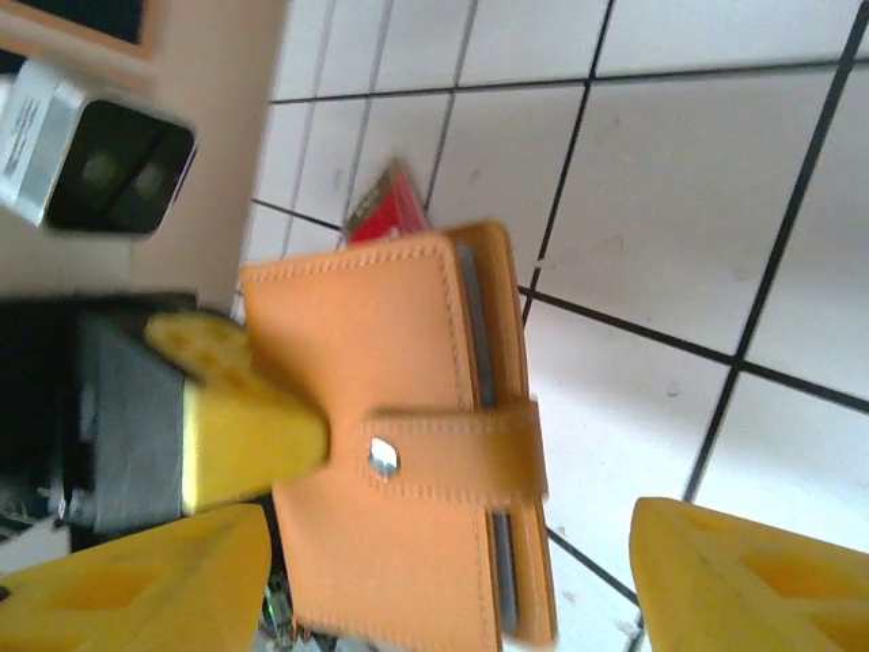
State whether the red packet at <390, 209> appears to the right or left of the fingertips in the image. left
what side of the gripper is the wallet at <363, 329> on, horizontally speaking, in this image? left
The wallet at <363, 329> remains still. In the picture, must the red packet at <390, 209> travel down or up to get to it? down
Look at the red packet at <390, 209>. Is the wallet at <363, 329> farther from the camera than that, or closer? closer
